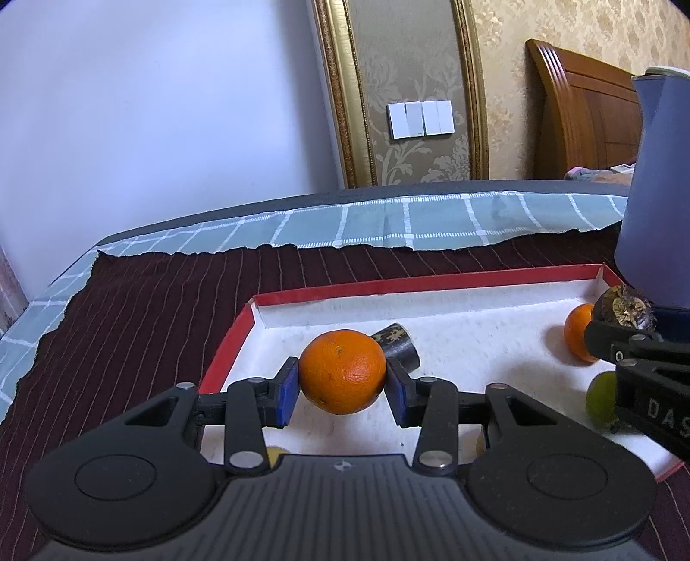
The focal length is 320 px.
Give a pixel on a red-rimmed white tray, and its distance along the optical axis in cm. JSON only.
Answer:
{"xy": [431, 282], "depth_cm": 24.3}

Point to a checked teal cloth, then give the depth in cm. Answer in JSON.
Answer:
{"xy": [388, 220], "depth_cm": 42.7}

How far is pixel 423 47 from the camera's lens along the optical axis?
2.004 feet

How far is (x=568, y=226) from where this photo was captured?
0.348 meters

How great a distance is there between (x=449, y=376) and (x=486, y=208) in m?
0.298

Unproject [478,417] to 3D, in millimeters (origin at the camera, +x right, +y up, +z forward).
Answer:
(44, -42, 92)

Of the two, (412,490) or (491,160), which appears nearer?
(412,490)

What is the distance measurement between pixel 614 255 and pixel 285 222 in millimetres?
446

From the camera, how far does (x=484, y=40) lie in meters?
0.645

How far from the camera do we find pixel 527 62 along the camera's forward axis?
686 mm

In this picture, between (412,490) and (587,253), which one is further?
(587,253)

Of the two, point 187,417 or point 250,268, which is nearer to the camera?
point 187,417

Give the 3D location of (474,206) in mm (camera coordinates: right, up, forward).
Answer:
(185, 113, 419)

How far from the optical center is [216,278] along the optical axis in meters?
0.360

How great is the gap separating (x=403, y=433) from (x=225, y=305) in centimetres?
21.8

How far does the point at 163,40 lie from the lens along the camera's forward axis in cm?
55.4

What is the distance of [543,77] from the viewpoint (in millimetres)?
664

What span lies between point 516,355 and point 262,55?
0.825m

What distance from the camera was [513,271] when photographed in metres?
0.233
